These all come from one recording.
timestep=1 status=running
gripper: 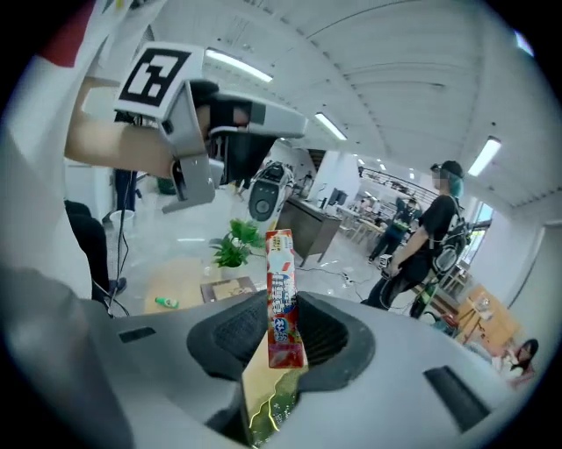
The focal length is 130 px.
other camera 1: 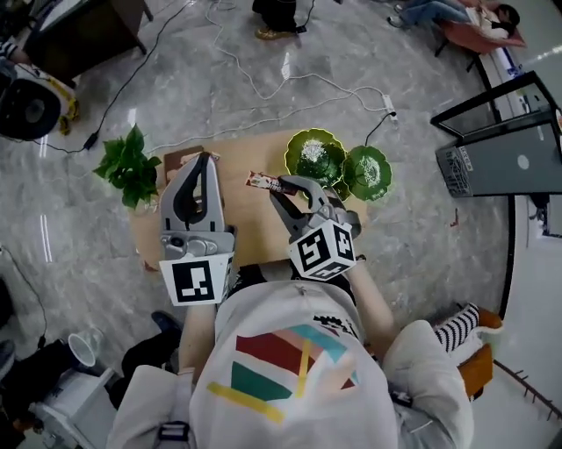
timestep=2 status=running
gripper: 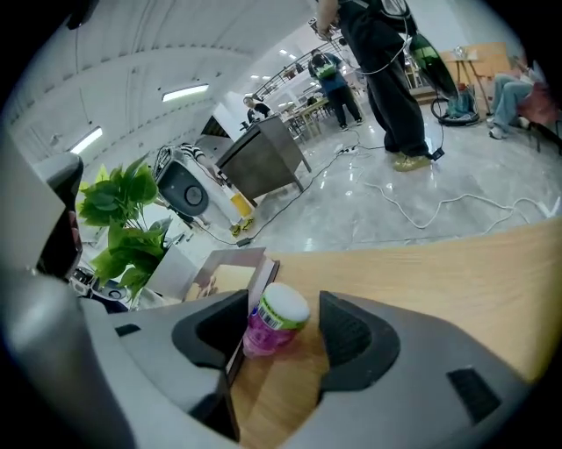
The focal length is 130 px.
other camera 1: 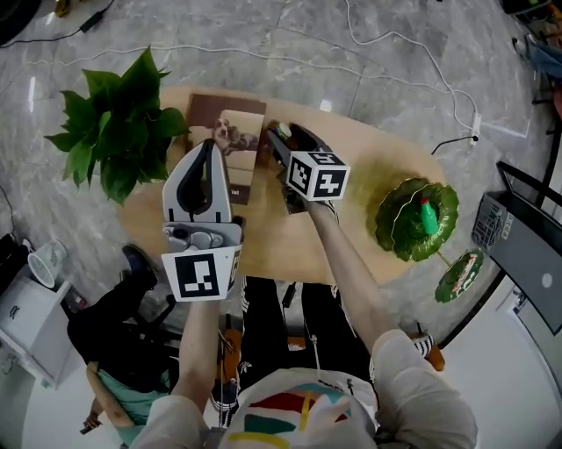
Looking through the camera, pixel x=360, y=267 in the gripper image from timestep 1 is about 2325mm away.
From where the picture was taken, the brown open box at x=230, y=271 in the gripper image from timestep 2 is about 157mm away.
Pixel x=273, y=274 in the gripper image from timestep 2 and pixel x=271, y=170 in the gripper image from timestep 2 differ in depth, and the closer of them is pixel x=273, y=274 in the gripper image from timestep 2.
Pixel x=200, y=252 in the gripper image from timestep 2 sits 2008mm from the camera.
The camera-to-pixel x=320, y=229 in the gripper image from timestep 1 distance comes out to 1539mm.
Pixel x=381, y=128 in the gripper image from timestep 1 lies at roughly 2140mm from the camera.
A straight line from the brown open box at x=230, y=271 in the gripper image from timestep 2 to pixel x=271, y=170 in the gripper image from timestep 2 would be 1250mm long.
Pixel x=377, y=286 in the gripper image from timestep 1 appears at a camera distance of 923mm.
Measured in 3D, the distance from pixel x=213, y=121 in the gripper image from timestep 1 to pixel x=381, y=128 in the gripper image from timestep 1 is 3693mm.
